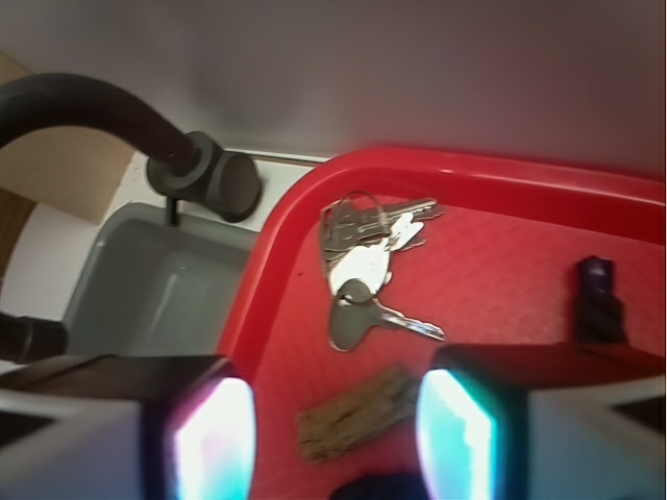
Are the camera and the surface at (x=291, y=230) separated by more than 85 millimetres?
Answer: Yes
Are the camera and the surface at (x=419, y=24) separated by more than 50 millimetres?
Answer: Yes
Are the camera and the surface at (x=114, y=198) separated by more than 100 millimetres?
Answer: Yes
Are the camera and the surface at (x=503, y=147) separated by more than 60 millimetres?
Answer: Yes
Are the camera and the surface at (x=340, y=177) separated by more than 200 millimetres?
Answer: No
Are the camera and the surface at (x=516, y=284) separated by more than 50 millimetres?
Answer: Yes
